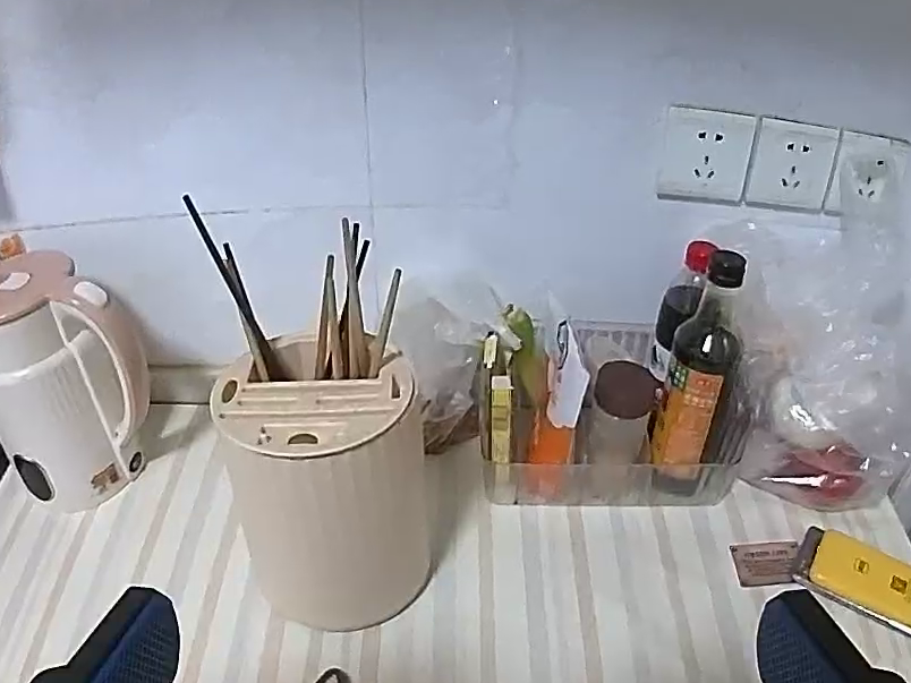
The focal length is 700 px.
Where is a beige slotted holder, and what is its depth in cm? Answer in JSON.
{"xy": [323, 461], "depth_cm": 44.0}
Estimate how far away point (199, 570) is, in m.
0.60
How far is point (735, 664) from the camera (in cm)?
53.4
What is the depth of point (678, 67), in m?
0.56
